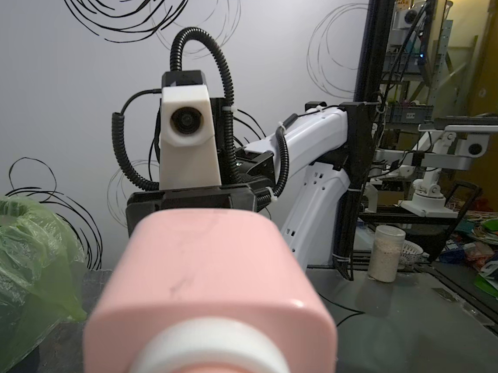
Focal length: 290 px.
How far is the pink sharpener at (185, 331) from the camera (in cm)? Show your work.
Real size ≈ 5.5 cm
Opposite edges: (84, 331), (336, 331)
Size in the image = 336 - 84 = 252 px
Distance = focal length · real size / size in the image = 290 · 5.5 / 252 = 6.3 cm
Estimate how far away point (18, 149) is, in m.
0.75
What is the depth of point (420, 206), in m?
1.19
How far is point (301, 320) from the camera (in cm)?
6.4
